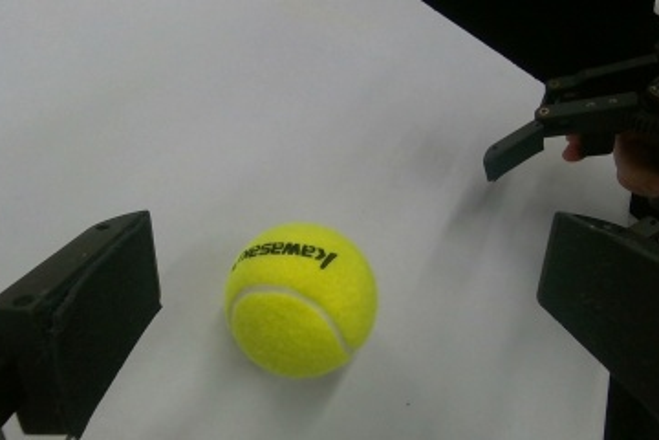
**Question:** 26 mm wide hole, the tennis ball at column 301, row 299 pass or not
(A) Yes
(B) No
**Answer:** B

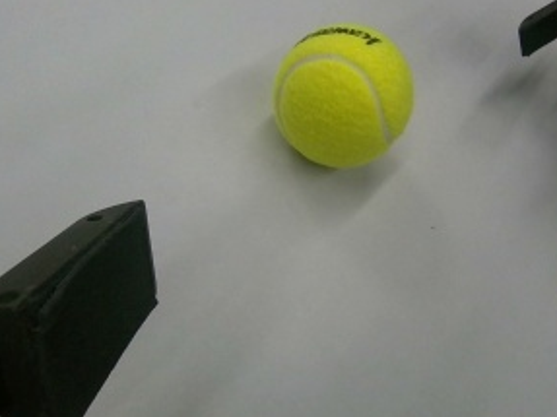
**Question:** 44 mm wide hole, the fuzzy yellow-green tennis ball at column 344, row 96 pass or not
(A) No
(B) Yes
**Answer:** A

